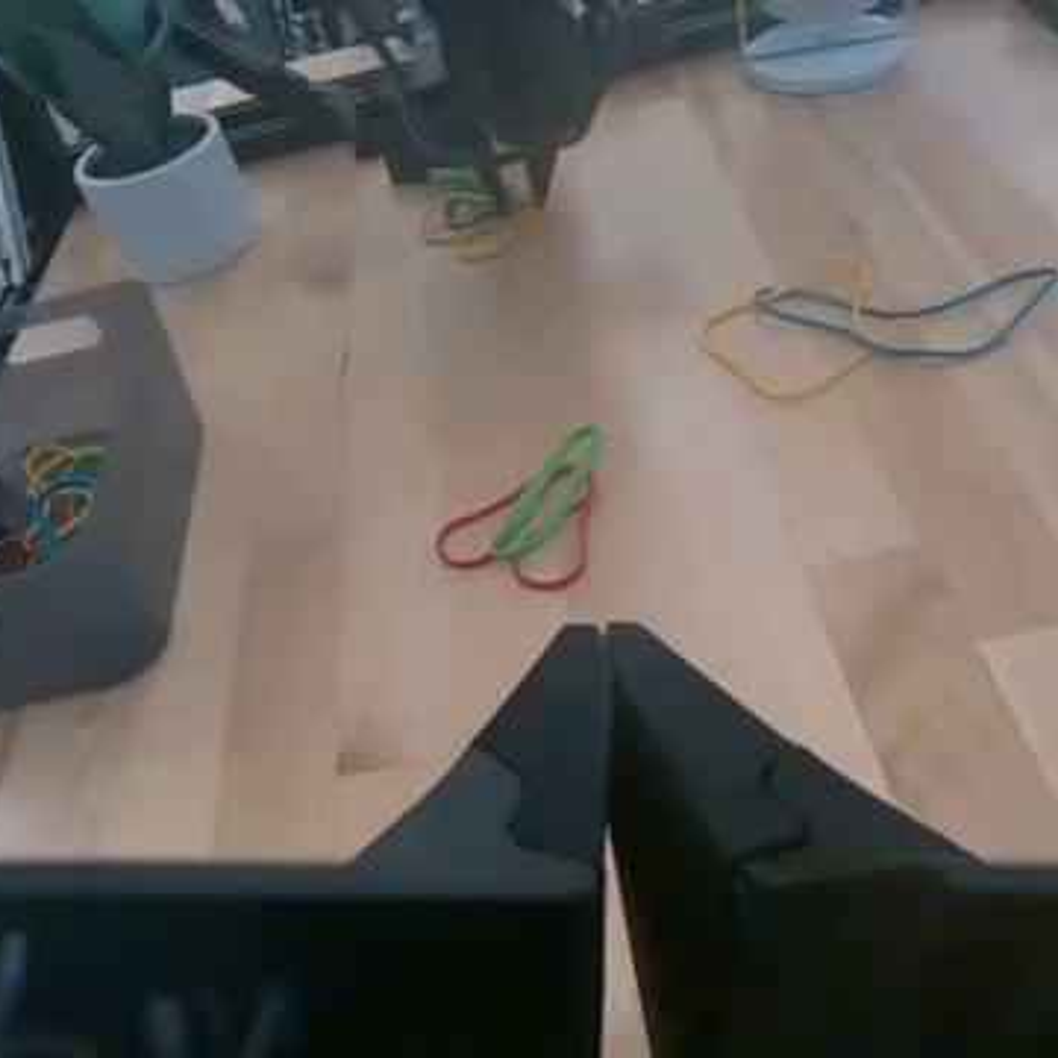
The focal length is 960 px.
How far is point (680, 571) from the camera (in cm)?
38.2
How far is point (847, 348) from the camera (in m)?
0.45
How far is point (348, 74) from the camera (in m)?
0.75
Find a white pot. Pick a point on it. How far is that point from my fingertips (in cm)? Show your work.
Where the fingertips would meet: pixel (584, 687), depth ≈ 10.9 cm
White pot: pixel (174, 210), depth ≈ 59.2 cm
Ahead = object depth - fingertip depth = 59.2 - 10.9 = 48.3 cm
Right of the fingertips ≈ -20.7 cm
Down from the fingertips ≈ -21.4 cm
Straight-line distance = sqrt(ahead^2 + right^2 + down^2) = sqrt(48.3^2 + (-20.7)^2 + (-21.4)^2) = 56.7 cm
